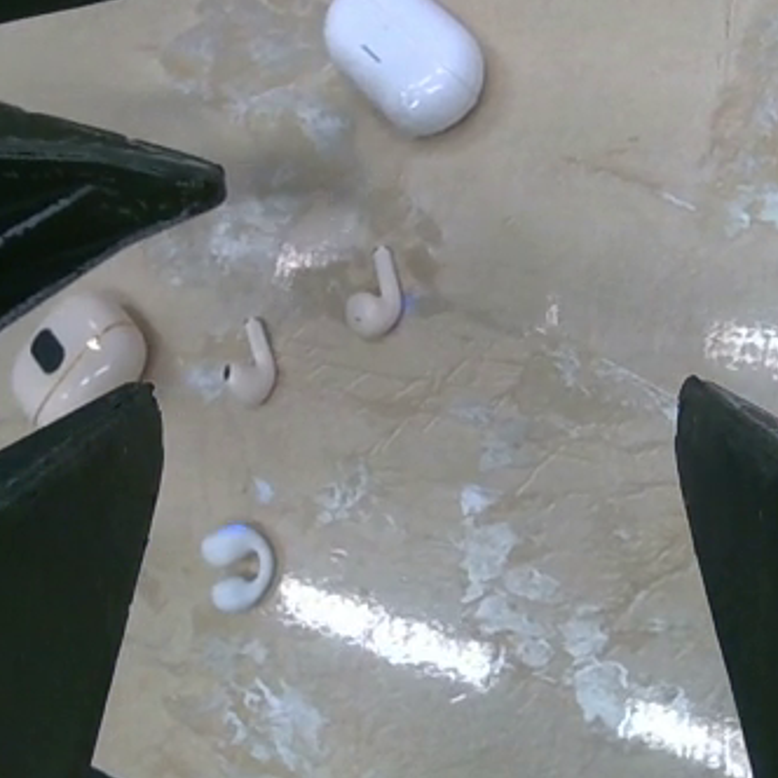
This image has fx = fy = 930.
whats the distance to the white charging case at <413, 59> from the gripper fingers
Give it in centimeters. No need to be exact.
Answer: Something like 18 centimeters.
